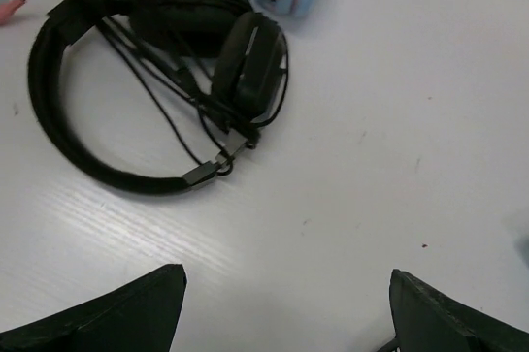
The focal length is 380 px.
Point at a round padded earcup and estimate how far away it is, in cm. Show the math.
Location: (204, 20)
Edges: (131, 27), (232, 27)
Size in pixels = 232 − 131 = 101 px
True size ≈ 7.4 cm
Distance from the camera = focal length × true size / size in pixels = 380 × 7.4 / 101 = 27.8 cm
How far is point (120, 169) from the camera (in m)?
0.302
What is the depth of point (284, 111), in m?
0.349
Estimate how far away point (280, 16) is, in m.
0.357
